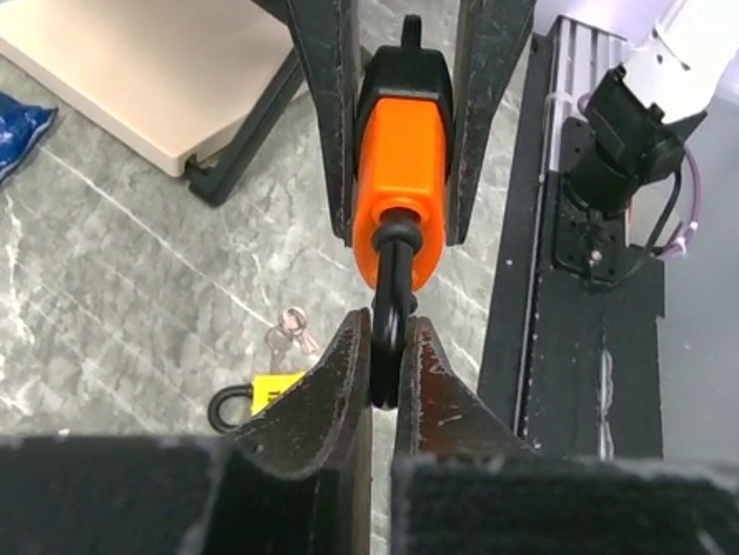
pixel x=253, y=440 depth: 3.2 in
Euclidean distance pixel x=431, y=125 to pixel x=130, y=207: 16.6 in
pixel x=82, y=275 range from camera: 18.6 in
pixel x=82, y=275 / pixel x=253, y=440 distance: 17.1 in
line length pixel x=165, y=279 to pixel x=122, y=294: 1.2 in
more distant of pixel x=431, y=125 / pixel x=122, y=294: pixel x=122, y=294
